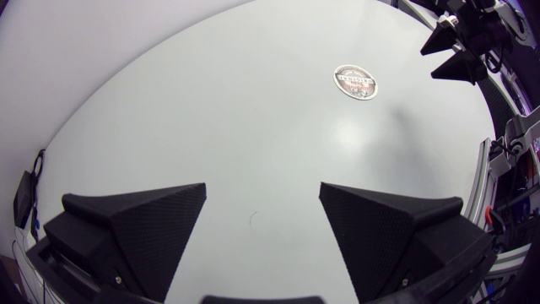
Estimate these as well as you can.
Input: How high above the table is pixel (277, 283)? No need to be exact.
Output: About 0 cm
